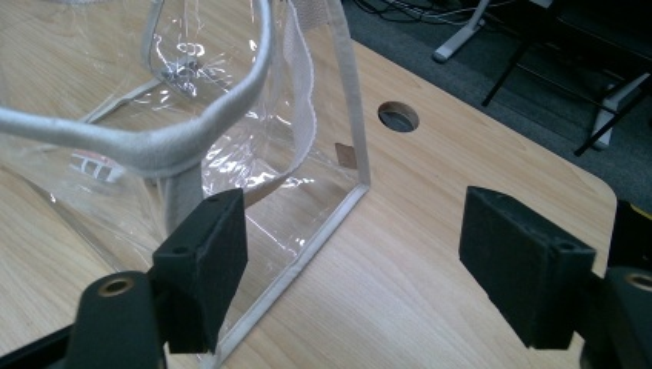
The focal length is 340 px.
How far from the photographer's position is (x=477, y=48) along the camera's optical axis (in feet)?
5.502

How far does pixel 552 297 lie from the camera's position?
0.219 feet

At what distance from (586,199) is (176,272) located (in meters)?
0.433

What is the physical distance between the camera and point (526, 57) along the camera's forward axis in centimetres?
172.6

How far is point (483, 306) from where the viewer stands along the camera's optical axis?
10.86 inches

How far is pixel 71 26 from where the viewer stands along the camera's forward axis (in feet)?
1.218

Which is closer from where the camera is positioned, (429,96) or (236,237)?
(236,237)

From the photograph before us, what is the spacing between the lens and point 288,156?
0.328 meters

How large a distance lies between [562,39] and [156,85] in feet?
6.818

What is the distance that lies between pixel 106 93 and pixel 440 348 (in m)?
0.382

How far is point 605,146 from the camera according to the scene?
1.383m

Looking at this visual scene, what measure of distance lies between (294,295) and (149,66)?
26.8 centimetres

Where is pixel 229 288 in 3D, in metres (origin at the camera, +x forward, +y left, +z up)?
(0.083, 0.024, -0.026)

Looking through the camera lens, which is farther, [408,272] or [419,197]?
[419,197]

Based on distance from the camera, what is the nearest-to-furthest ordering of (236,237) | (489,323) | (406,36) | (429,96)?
1. (236,237)
2. (489,323)
3. (429,96)
4. (406,36)

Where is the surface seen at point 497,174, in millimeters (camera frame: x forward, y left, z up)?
(361, -187, 11)

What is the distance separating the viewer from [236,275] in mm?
88
